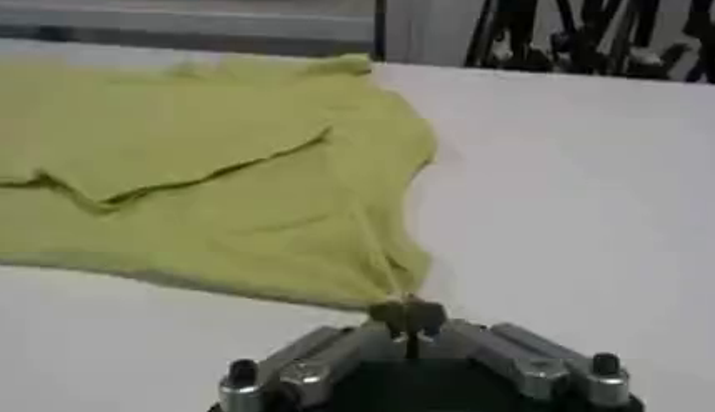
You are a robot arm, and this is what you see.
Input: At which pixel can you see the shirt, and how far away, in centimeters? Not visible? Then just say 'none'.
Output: (152, 162), 37cm
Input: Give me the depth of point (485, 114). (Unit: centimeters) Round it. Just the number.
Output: 44
